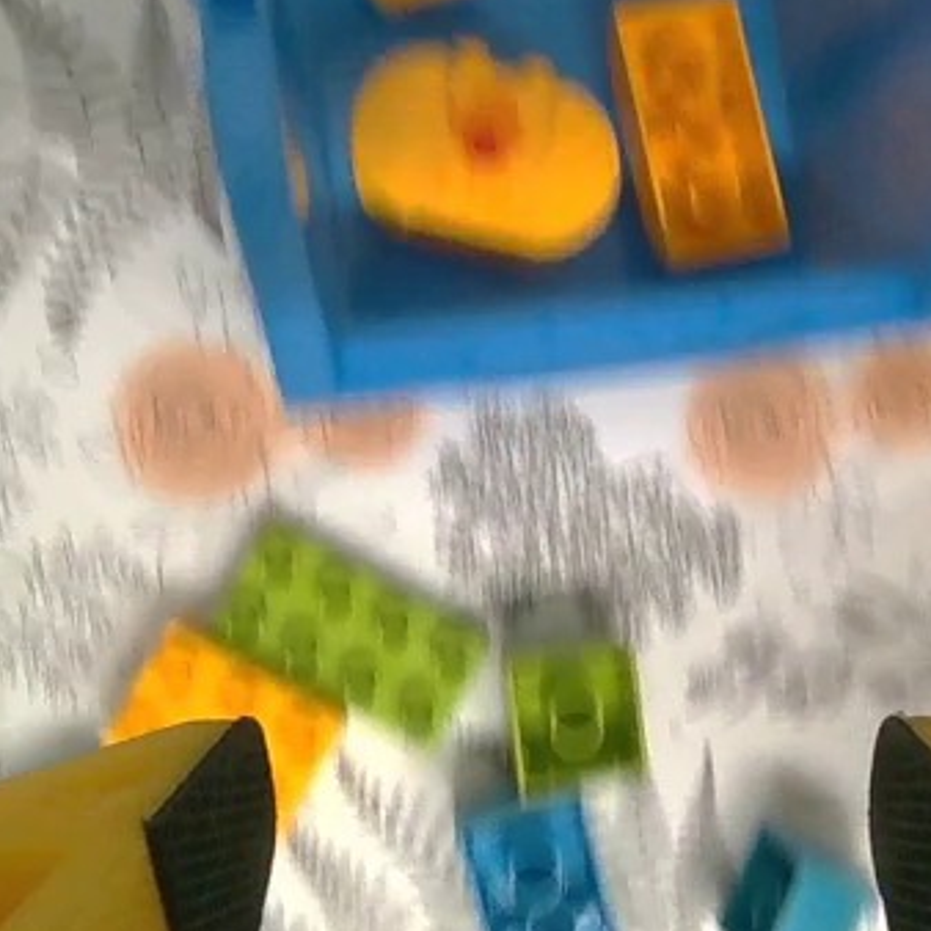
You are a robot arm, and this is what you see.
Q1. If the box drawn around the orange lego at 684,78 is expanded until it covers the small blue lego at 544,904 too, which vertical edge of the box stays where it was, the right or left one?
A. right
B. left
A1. A. right

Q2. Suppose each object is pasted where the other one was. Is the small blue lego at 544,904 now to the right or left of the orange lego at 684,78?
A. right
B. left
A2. A. right

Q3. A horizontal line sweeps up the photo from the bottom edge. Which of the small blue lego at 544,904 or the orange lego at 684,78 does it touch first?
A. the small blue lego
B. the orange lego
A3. A. the small blue lego

